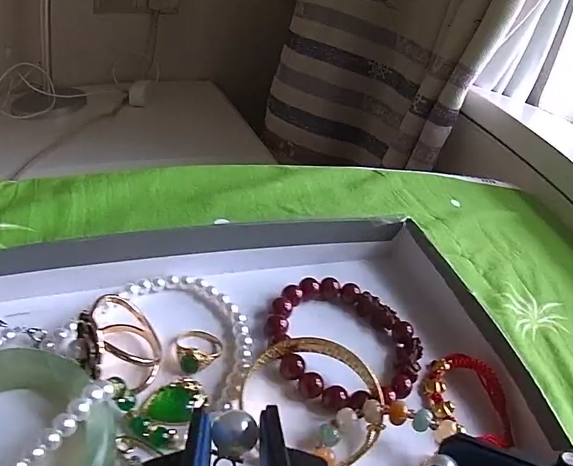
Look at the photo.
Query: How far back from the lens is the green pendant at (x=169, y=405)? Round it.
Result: The image puts the green pendant at (x=169, y=405) at a depth of 0.16 metres.
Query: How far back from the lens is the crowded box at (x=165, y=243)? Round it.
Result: The image puts the crowded box at (x=165, y=243) at a depth of 0.21 metres.
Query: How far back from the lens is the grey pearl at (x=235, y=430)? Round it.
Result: The image puts the grey pearl at (x=235, y=430) at a depth of 0.11 metres.
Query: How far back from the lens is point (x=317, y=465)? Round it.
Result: The image puts point (x=317, y=465) at a depth of 0.09 metres.
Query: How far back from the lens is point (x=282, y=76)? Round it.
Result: The image puts point (x=282, y=76) at a depth of 0.73 metres.
